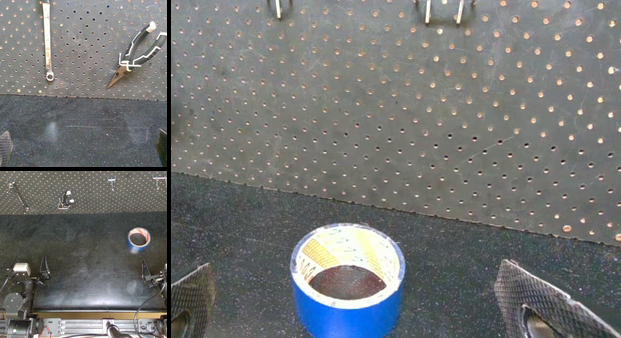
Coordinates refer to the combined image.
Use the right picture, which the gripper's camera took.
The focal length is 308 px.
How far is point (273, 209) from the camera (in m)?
0.382
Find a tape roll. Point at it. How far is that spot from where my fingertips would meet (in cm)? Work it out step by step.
Where the fingertips would meet: pixel (356, 266), depth ≈ 9.9 cm
Tape roll: pixel (345, 305), depth ≈ 20.3 cm
Ahead = object depth - fingertip depth = 20.3 - 9.9 = 10.4 cm
Right of the fingertips ≈ -0.7 cm
Down from the fingertips ≈ 5.8 cm
Straight-line distance = √(ahead² + right² + down²) = √(10.4² + (-0.7)² + 5.8²) = 11.9 cm
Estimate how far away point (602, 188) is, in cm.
31.3
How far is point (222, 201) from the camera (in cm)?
39.3
